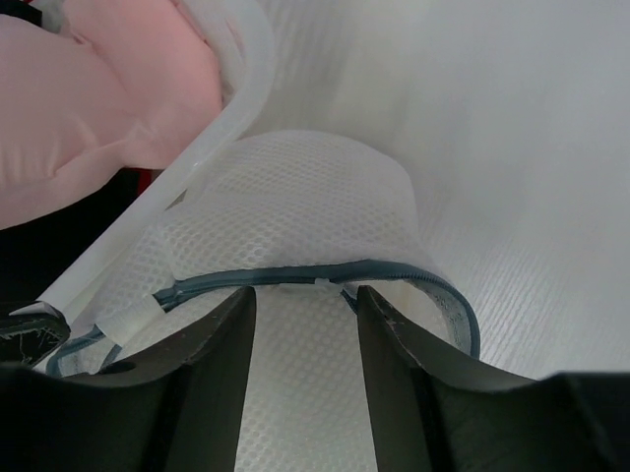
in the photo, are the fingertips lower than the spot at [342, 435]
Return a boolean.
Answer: False.
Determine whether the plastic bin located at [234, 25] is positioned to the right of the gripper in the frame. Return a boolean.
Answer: false
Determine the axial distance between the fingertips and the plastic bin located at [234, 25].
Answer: Looks like 10.2 cm.
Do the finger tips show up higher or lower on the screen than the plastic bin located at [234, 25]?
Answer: In the photo, the finger tips appear lower than the plastic bin located at [234, 25].
